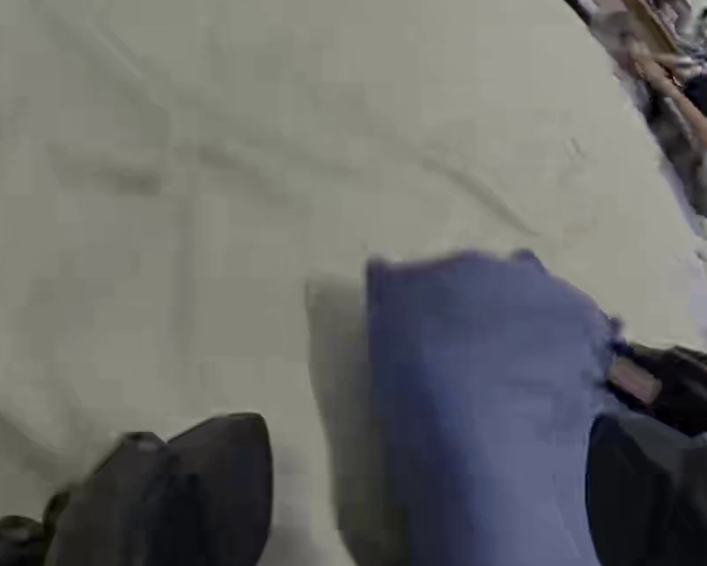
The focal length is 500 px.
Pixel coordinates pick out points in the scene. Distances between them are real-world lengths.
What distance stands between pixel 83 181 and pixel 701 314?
0.701 m

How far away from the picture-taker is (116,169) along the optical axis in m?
0.159

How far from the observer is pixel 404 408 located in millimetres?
175

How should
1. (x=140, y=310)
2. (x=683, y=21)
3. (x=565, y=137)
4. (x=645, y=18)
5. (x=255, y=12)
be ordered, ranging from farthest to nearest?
(x=683, y=21)
(x=645, y=18)
(x=565, y=137)
(x=255, y=12)
(x=140, y=310)

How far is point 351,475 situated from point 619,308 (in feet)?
1.021

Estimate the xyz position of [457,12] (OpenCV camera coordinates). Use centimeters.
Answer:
(10.3, -27.7, 45.2)

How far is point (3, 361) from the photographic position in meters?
0.117

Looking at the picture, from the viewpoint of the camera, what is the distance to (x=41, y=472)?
113mm

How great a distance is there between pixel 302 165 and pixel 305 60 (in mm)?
74

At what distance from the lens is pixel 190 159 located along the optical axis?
0.180 meters

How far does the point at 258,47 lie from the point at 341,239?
108 mm

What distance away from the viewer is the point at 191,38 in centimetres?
20.3

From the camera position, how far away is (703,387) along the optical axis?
9.13 inches

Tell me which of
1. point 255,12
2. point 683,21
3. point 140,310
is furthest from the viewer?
point 683,21

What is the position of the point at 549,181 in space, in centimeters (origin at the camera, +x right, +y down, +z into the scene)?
(16.6, -8.3, 39.3)

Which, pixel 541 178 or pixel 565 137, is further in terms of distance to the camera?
pixel 565 137

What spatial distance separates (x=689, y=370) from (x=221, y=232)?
25.7 centimetres

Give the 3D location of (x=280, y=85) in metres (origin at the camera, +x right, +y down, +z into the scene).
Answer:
(-0.037, -0.095, 0.229)

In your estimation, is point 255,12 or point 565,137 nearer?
point 255,12

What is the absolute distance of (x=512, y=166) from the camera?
35.7 cm

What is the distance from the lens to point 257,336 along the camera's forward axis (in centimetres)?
17.1

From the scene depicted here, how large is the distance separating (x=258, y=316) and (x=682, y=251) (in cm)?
69.3

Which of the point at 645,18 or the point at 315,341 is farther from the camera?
the point at 645,18
